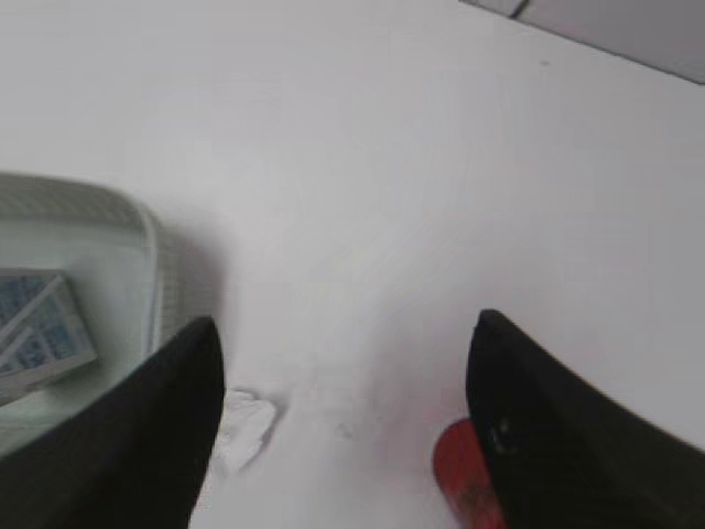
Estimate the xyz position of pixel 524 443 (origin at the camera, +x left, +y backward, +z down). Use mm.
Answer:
(-29, -92, 33)

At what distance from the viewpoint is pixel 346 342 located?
1.164 ft

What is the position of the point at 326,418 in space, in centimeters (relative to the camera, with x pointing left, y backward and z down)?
(1.8, -35.2, 11.3)

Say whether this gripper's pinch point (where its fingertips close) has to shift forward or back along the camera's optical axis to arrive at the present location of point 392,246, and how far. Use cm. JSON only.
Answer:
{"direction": "forward", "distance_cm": 23.9}

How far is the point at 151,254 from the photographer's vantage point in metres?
0.338

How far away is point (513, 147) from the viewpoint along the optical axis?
0.369m

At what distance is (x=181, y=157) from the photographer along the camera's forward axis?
1.169ft

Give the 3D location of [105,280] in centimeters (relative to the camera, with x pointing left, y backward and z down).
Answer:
(16.1, -35.0, 2.3)

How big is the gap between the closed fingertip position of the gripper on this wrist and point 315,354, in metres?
0.238

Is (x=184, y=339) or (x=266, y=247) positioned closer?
(x=184, y=339)

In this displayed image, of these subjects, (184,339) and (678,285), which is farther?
(678,285)

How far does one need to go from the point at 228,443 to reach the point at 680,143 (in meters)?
0.360

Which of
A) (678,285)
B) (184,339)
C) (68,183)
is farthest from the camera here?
(678,285)

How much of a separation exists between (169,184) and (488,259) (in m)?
0.217

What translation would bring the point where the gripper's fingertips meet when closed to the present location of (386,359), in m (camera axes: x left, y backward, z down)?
(-0.022, -0.234, 0.050)

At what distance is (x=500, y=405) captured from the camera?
0.102 metres

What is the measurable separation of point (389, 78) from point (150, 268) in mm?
202

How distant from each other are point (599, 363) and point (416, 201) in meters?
0.162

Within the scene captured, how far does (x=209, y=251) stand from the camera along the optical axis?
35.4cm

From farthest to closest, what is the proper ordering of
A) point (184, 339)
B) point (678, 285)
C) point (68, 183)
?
point (678, 285) → point (68, 183) → point (184, 339)

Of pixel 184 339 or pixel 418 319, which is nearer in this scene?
pixel 184 339

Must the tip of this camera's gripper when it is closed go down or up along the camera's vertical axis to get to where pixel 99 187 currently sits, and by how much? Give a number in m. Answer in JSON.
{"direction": "up", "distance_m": 0.058}

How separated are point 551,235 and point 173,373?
0.319 m

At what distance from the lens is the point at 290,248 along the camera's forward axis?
357 millimetres

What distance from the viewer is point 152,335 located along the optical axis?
34.0 cm

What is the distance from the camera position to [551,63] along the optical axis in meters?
0.374

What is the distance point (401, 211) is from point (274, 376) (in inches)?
5.38
